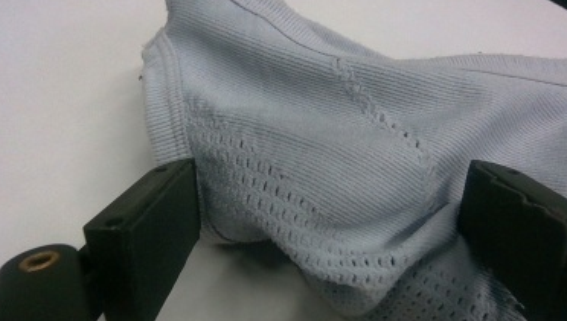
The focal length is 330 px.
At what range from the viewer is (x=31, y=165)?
132 millimetres

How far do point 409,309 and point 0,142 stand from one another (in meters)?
0.162

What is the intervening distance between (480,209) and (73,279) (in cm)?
9.4

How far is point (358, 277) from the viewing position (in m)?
0.081

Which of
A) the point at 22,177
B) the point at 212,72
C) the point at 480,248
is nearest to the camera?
the point at 480,248

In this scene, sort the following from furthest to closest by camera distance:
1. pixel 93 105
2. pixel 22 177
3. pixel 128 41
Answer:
pixel 128 41
pixel 93 105
pixel 22 177

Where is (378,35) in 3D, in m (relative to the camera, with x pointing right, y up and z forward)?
(0.065, 0.085, 0.224)

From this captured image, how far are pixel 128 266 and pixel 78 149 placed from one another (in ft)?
0.317

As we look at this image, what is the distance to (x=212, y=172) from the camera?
9.5 cm

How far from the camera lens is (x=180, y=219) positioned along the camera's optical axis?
84 millimetres

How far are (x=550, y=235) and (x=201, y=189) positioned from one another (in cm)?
8.6

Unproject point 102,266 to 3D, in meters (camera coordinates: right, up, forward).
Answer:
(-0.034, -0.020, 0.063)

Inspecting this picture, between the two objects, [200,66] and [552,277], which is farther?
[200,66]

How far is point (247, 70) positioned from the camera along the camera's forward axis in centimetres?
10.5

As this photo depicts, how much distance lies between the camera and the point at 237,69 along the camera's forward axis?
0.347ft

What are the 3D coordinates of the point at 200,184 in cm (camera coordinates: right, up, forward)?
(-2.4, -0.7, 9.8)

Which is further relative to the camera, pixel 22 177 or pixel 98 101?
pixel 98 101

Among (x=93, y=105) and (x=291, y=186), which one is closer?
(x=291, y=186)

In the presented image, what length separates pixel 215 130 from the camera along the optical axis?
0.096 meters

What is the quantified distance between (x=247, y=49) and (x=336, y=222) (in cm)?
5.9

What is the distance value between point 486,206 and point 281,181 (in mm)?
55

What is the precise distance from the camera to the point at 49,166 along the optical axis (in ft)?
0.436

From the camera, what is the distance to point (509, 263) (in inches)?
2.98
